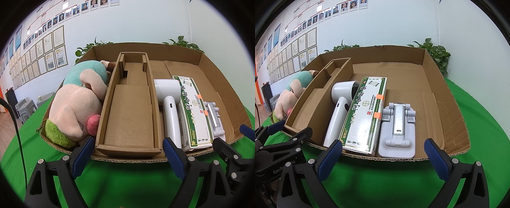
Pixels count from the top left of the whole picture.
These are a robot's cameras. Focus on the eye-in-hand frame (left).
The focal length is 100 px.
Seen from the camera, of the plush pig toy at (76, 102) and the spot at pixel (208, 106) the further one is the spot at pixel (208, 106).
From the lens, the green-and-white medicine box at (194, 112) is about 15.8cm away.
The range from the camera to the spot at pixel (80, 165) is 6.9cm.
